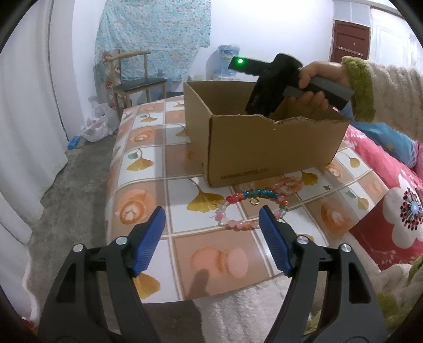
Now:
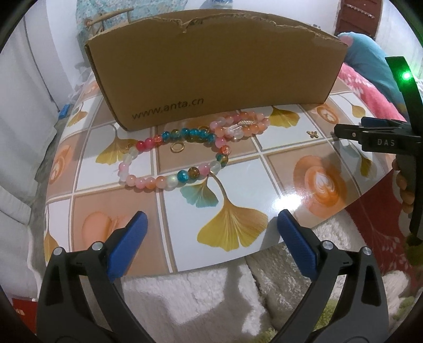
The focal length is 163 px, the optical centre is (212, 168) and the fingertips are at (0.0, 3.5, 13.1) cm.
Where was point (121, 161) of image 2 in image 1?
[216, 210]
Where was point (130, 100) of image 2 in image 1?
[225, 166]
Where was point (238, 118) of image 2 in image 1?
[285, 181]
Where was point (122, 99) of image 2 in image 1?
[220, 165]
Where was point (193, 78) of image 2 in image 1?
[267, 156]
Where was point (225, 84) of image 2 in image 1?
[281, 160]
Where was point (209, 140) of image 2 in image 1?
[274, 197]
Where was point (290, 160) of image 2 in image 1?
[317, 206]
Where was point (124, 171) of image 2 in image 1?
[224, 217]
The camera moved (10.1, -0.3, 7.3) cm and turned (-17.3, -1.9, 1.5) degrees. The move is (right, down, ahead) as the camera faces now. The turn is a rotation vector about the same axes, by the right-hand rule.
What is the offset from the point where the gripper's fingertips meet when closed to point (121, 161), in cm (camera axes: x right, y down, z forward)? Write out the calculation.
Match in image 1: (216, 210)
Lens distortion: too large to triangulate
Estimated depth ≈ 14.3 cm
Right of the camera ≈ -9.0 cm
Down from the camera ≈ -0.7 cm
From the fingertips = (right, down, depth) − fingertips = (-9.0, -0.7, 14.3) − (0.0, 3.5, 13.1) = (-9.0, -4.2, 1.2) cm
Between the fingers? no
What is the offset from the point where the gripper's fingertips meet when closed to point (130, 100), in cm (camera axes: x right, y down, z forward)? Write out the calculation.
Match in image 1: (225, 166)
Lens distortion: too large to triangulate
Estimated depth ≈ 13.1 cm
Right of the camera ≈ -7.7 cm
Down from the camera ≈ -6.5 cm
From the fingertips = (right, down, depth) − fingertips = (-7.7, -6.5, 13.1) − (0.0, 3.5, 13.1) = (-7.7, -10.0, 0.0) cm
Between the fingers? no
